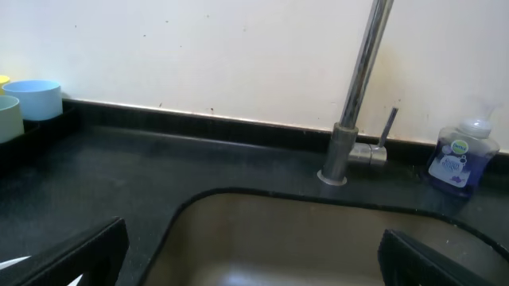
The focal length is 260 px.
> the fingertips are the origin. camera axes are x right, y forward, z up. where is the faucet, in cm?
[14.2, 30.2, 2.6]
> What are the components, in cm, of the vector that starts at the fingertips and ends at the white cup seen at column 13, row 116? Use camera axes x right, y forward, z up.
[-34.3, 27.2, 7.6]
